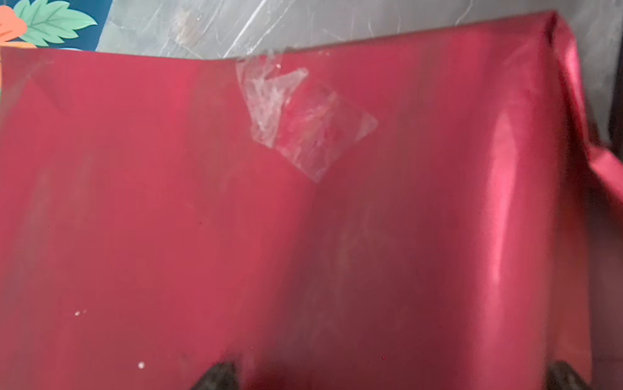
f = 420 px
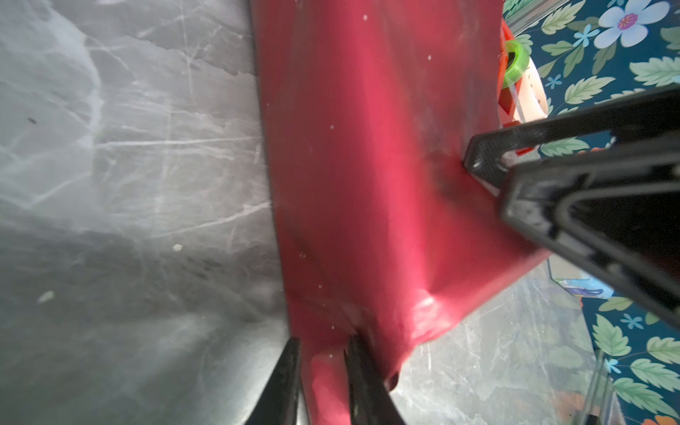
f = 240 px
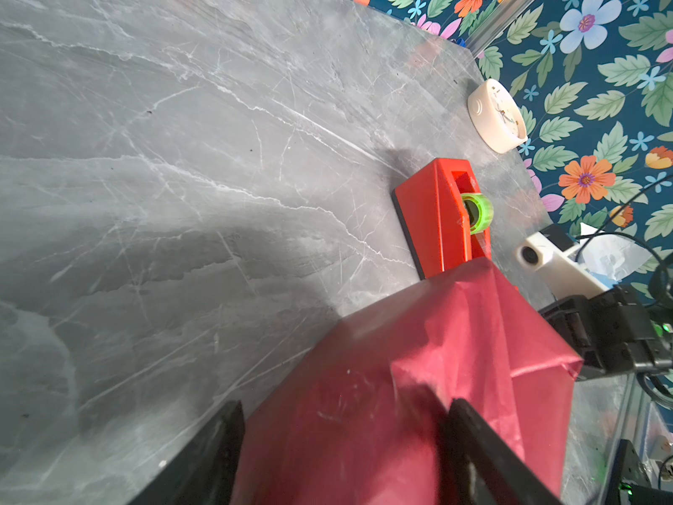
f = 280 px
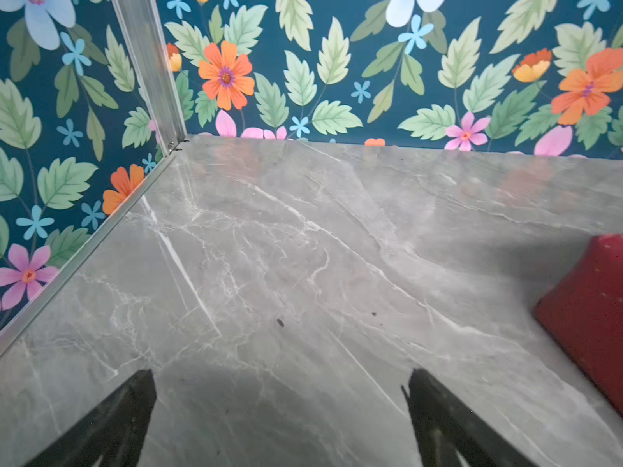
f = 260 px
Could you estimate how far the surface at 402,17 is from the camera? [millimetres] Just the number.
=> 348
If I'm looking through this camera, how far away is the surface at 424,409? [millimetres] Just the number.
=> 90
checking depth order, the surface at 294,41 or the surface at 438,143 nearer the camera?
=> surface at 294,41
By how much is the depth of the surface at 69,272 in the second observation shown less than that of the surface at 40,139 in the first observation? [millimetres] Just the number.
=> 93
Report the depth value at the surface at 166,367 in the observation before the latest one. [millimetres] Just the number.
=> 164
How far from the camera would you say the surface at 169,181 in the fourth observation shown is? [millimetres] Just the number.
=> 320
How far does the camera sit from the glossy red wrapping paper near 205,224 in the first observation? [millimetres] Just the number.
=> 122
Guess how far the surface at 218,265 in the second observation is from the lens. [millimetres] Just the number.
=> 111
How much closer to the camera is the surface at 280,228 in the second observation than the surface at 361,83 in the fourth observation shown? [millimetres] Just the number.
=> 267
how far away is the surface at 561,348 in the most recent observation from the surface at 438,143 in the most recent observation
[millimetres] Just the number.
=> 320
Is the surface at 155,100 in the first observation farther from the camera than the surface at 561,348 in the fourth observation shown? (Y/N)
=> N
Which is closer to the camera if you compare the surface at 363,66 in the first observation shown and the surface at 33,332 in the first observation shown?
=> surface at 363,66 in the first observation shown
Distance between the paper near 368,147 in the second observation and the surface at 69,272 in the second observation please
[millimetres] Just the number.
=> 110
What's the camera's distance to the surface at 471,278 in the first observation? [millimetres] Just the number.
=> 67
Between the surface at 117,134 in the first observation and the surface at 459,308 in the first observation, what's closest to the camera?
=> surface at 459,308 in the first observation
